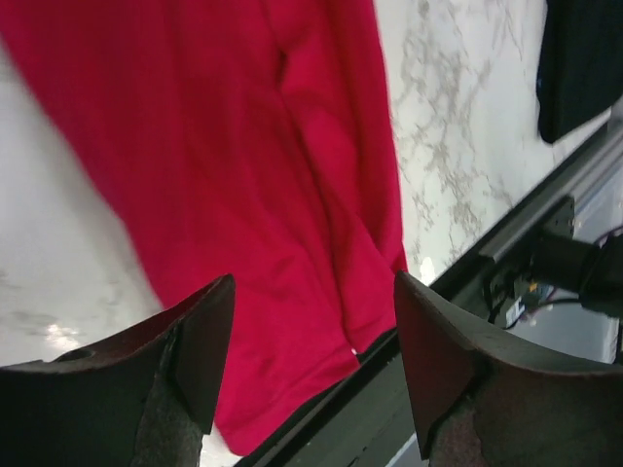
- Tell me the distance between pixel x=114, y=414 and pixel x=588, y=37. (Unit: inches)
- 20.3 inches
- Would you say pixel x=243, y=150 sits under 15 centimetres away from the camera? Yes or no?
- No
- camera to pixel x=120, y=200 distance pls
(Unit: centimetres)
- 17.8 centimetres
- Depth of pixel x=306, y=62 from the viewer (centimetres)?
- 22.1 centimetres
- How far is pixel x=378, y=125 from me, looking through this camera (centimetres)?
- 25.0 centimetres
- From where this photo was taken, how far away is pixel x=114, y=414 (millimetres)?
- 60 millimetres
